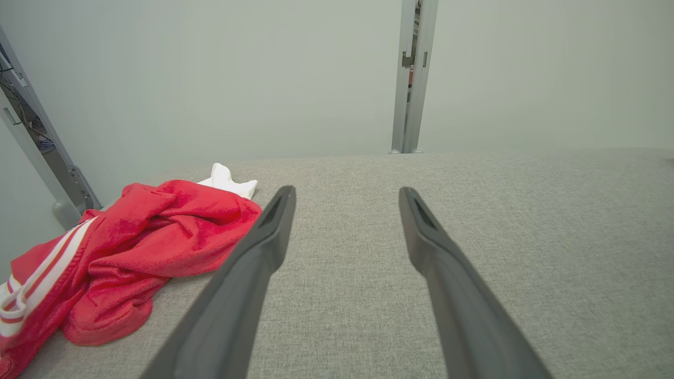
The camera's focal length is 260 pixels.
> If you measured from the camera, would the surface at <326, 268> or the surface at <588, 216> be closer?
surface at <326, 268>
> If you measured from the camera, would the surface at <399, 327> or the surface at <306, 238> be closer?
surface at <399, 327>
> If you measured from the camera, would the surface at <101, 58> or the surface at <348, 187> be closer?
surface at <348, 187>
